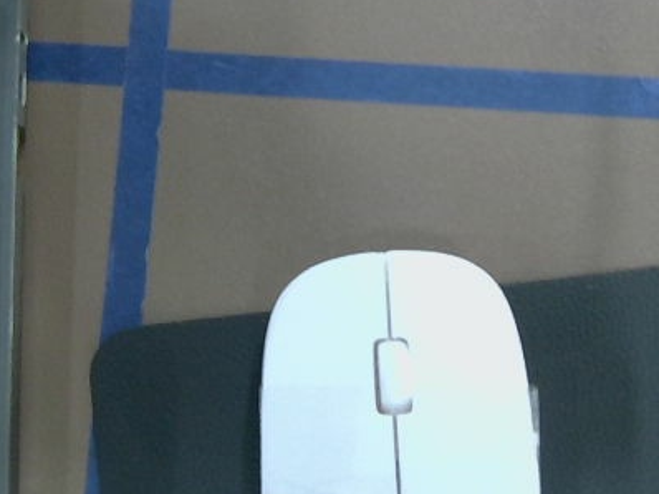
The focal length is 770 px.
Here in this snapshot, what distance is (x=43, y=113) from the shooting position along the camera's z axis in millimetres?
194

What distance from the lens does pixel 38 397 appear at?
0.192m

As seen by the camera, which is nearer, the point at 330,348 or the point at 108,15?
the point at 330,348

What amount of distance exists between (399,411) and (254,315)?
4.5cm

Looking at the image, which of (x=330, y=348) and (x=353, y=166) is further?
(x=353, y=166)

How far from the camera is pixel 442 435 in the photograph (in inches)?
6.34

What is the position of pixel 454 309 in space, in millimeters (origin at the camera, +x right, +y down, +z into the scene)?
(27, 13, 166)

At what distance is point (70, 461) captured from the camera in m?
0.191

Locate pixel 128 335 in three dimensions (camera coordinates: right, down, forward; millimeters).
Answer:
(-49, 21, 191)

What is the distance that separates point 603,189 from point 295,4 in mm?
88

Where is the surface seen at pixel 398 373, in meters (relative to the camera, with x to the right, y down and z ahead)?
(0.015, 0.027, 0.164)

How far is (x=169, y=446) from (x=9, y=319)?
0.158 ft

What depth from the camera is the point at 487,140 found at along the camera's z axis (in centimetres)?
18.4

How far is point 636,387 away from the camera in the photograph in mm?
180

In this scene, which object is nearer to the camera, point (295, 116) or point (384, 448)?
point (384, 448)

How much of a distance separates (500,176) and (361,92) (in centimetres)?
4.0

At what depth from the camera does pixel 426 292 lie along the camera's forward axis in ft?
0.547

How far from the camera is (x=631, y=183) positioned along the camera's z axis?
181 millimetres

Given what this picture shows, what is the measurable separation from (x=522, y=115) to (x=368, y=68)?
3.9 cm

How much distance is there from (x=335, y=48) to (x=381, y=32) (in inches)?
0.48

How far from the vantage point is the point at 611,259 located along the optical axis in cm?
18.1
